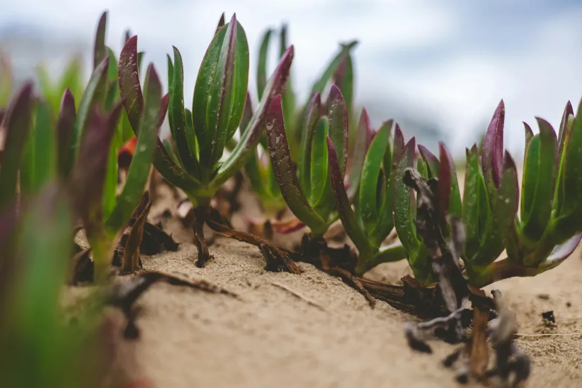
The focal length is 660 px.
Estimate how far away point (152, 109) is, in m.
0.270
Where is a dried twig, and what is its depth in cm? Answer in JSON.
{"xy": [298, 295], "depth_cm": 29.8}
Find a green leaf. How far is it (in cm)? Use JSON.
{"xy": [139, 156], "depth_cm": 27.5}
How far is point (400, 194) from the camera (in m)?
0.324
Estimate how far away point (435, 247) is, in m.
0.296
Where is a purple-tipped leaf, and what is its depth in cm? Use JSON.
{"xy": [136, 115], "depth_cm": 32.7}
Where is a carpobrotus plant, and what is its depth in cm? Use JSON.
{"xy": [204, 118], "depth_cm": 34.7}
